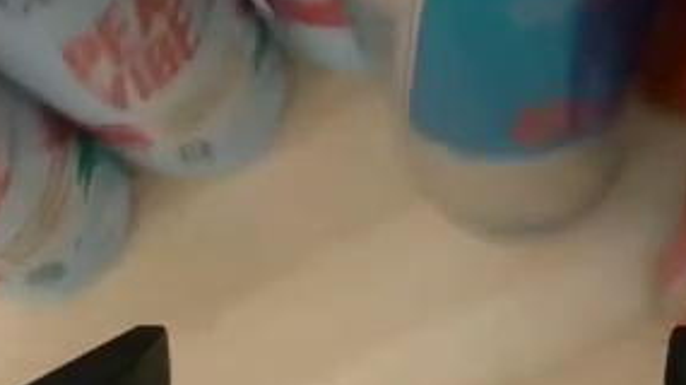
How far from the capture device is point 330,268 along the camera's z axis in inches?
8.23

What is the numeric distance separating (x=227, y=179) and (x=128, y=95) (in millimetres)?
57

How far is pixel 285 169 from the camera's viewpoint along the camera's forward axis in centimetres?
22.0

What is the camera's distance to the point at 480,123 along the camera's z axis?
0.13m

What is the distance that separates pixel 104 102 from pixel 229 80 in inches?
1.23

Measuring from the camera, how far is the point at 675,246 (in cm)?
18.8

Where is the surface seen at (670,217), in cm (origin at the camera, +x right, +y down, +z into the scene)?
(8.1, 0.6, 19.2)

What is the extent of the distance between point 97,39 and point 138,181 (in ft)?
0.28

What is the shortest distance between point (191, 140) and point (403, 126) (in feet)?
0.23

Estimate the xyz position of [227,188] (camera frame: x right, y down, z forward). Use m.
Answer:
(-0.033, -0.001, 0.222)

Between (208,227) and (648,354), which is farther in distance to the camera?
(208,227)

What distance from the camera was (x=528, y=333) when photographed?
0.19 meters

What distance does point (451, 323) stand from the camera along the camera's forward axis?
198mm

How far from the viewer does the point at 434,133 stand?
0.14 metres

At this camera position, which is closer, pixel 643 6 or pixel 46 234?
pixel 643 6

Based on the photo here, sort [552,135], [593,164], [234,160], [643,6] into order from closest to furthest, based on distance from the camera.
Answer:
[643,6]
[552,135]
[593,164]
[234,160]

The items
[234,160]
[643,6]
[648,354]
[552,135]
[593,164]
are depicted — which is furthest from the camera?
[234,160]

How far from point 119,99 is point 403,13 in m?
0.09

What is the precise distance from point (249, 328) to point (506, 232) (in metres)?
0.07

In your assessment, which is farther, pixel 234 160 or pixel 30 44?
pixel 234 160

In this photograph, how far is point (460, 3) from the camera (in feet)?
0.31

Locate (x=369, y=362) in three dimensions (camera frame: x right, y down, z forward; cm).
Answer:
(0.7, 4.4, 20.0)

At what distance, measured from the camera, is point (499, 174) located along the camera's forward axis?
14.9 centimetres
